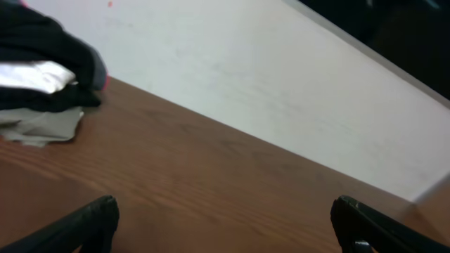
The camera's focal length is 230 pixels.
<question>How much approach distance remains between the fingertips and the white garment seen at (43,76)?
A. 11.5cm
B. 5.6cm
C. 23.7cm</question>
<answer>C</answer>
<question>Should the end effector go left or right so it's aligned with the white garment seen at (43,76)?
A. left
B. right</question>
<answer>A</answer>
